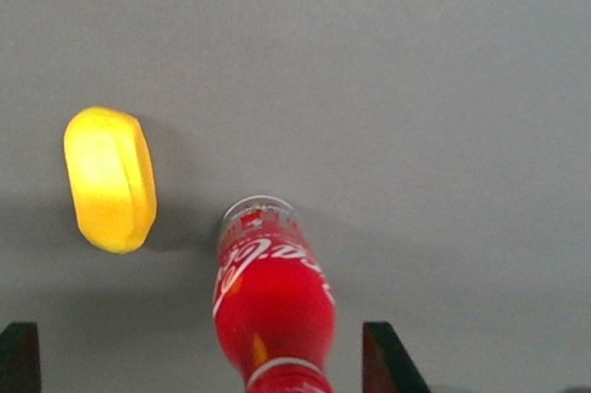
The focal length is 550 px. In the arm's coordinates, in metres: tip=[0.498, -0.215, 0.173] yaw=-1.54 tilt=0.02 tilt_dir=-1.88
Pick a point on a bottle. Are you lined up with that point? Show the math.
Bottle: at (274, 311)
Spot straight below the gripper: (207, 195)
Gap right in the picture: about 0.025 m
Gap up in the picture: about -0.008 m
Picture right, in the arm's axes = (cos(yaw), sin(yaw)) = (cos(-1.54), sin(-1.54)) = (0.031, -1.000)
Picture up, in the arm's axes = (-sin(yaw), cos(yaw)) = (1.000, 0.031)
Move = gap right * picture right + gap up * picture up = 0.025 * (0.031, -1.000) + (-0.008) * (1.000, 0.031) = (-0.007, -0.025) m
Target = tip + move = (0.498, -0.215) + (-0.007, -0.025) = (0.491, -0.240) m
Distance to move = sqrt((-0.007)^2 + (-0.025)^2) = 0.026 m
Lined up (within 0.02 m)? 0.026 >= 0.02, so no
